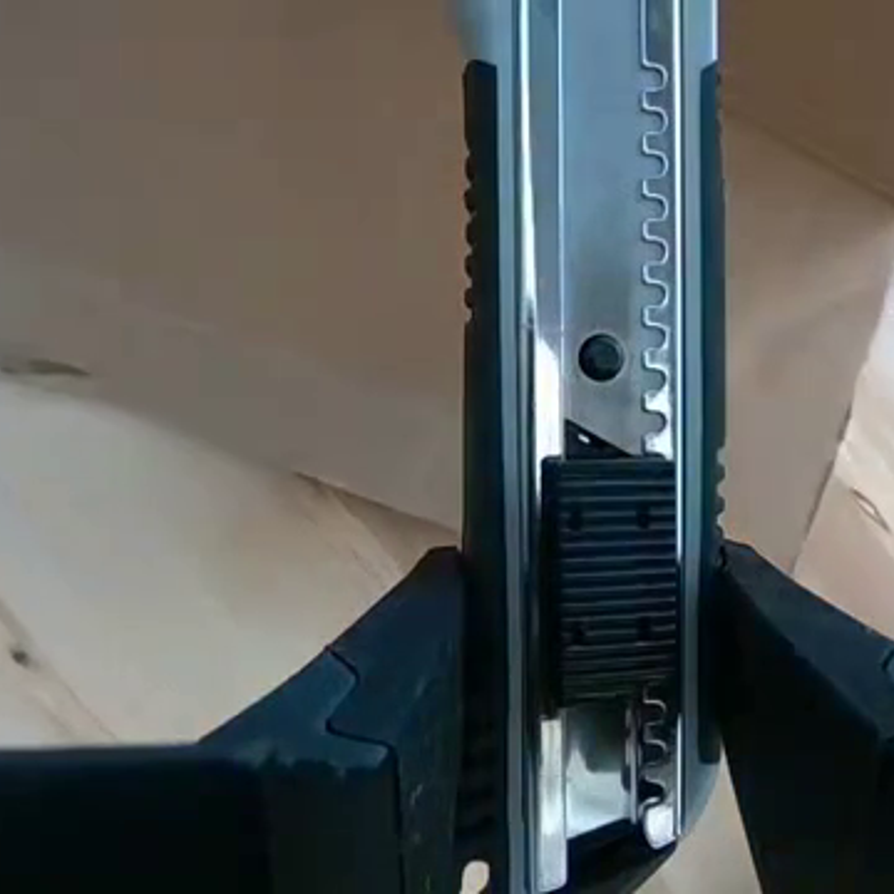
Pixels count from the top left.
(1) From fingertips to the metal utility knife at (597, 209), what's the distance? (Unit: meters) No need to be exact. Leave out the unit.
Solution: 0.05
